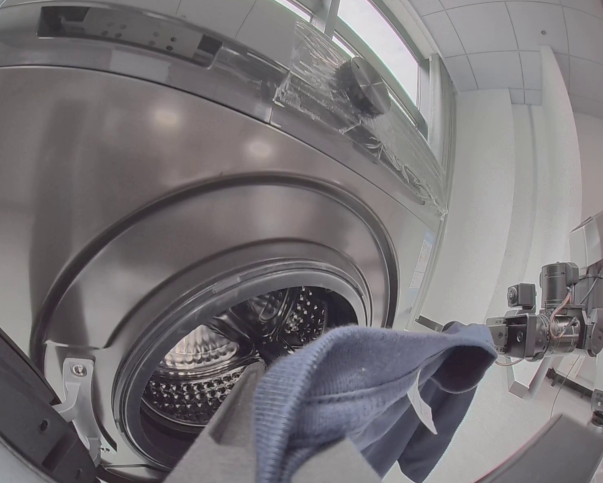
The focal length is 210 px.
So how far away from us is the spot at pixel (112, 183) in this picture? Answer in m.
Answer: 0.085
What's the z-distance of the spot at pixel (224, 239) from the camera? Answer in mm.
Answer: 140
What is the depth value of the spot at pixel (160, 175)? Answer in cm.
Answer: 10.1
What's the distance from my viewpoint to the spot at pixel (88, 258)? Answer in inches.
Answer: 3.3
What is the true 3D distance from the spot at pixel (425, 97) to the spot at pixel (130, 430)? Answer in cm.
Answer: 259.8
